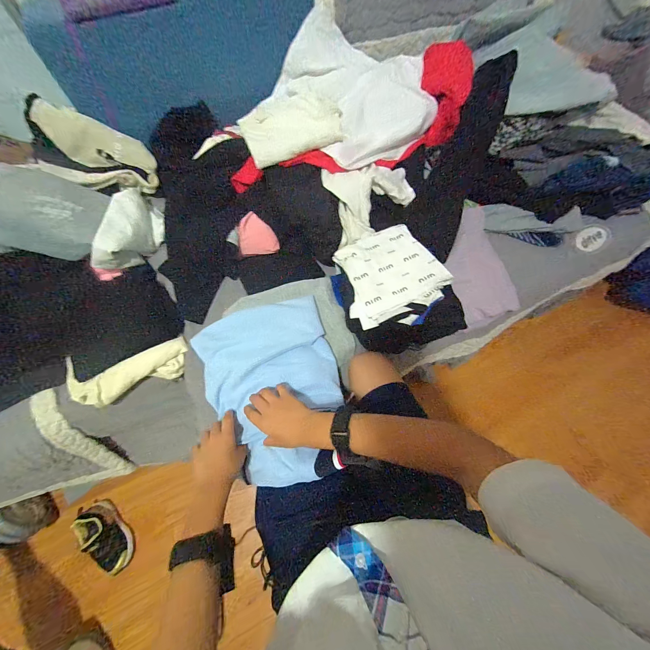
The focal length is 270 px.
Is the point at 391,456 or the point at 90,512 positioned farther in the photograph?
the point at 90,512

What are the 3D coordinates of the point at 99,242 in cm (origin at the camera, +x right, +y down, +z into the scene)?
(-43.8, -15.9, 53.0)

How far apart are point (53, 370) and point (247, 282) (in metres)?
0.436

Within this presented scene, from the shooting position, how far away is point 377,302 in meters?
0.521

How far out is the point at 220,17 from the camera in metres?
0.570

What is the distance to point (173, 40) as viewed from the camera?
572mm

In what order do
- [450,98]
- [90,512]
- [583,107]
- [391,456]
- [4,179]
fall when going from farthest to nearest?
[90,512]
[583,107]
[450,98]
[4,179]
[391,456]

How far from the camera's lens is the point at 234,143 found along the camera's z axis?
0.597m

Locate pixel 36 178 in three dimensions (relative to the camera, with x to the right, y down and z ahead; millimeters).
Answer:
(-541, -274, 511)

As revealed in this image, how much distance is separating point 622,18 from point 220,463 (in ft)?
4.577

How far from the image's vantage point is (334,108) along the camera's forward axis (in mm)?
586

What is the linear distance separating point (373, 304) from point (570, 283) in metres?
0.627

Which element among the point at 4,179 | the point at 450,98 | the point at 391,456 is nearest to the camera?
the point at 391,456

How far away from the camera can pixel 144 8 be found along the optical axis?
529mm

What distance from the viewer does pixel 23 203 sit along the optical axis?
1.609 ft

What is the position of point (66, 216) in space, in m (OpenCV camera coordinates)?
(-0.495, -0.208, 0.523)

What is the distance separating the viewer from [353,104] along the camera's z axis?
1.958ft

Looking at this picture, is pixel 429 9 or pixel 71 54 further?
pixel 429 9

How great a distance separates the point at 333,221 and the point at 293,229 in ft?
0.309

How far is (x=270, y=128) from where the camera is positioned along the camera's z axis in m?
0.604

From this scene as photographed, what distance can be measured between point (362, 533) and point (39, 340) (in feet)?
2.319

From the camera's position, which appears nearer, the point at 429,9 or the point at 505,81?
the point at 505,81

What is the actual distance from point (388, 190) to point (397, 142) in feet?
0.411
